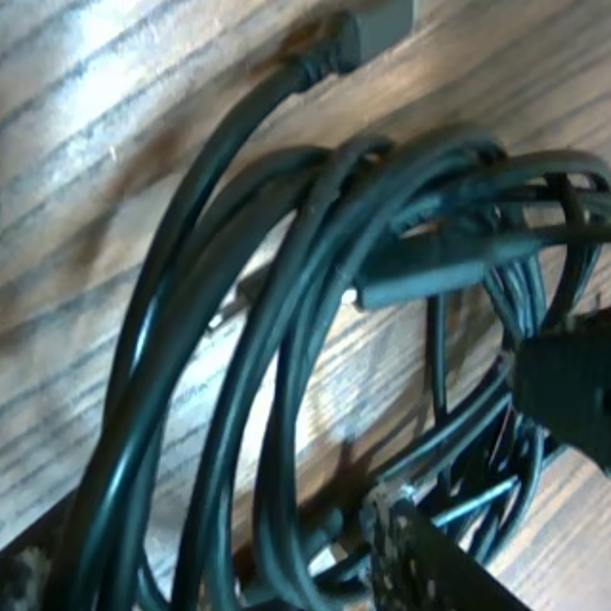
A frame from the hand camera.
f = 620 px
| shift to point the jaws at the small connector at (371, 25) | Right: 0.024 metres / up: 0.068 metres |
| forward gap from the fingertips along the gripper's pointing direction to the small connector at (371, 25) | 0.058 metres |
